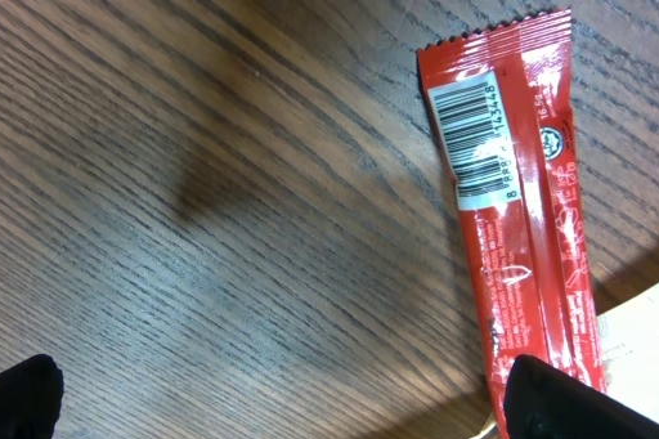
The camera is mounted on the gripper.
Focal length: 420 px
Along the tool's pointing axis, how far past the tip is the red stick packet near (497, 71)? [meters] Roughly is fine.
0.04 m
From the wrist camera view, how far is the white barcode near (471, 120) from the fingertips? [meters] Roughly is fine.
0.08 m
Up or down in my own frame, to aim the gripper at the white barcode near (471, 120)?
up
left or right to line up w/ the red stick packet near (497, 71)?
right
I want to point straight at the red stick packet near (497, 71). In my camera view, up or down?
up
